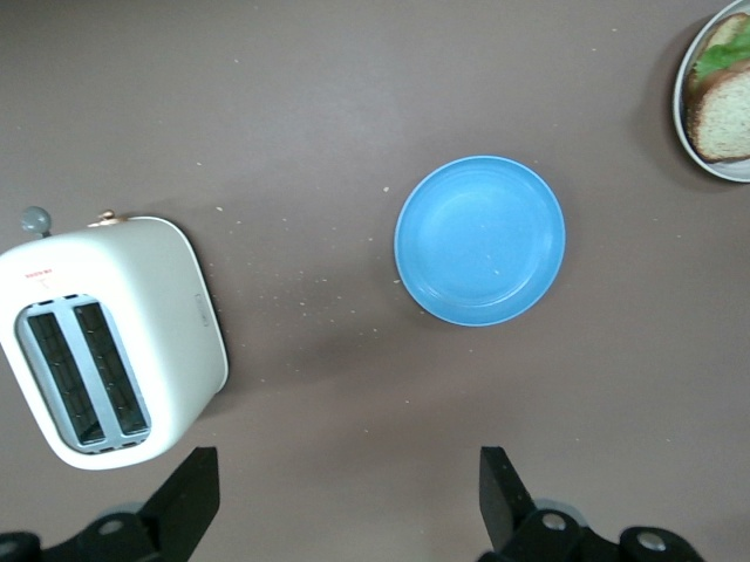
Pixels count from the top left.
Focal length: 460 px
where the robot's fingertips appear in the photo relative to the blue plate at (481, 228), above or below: below
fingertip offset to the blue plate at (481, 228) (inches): right 5, up 4, forward 15
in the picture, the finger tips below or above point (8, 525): above
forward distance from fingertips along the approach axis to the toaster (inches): 10
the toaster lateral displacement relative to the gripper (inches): left 10
